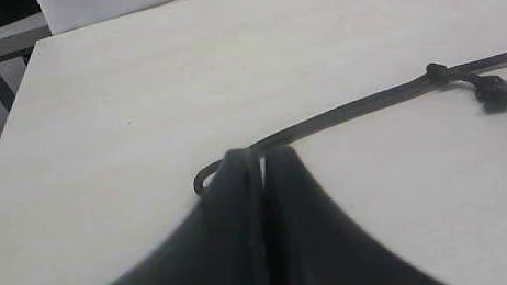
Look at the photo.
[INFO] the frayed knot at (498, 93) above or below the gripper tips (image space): above
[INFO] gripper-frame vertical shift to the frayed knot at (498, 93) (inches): 3.3 down
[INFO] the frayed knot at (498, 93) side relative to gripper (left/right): right
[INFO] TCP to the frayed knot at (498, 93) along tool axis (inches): 10.2
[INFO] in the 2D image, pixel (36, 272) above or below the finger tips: below
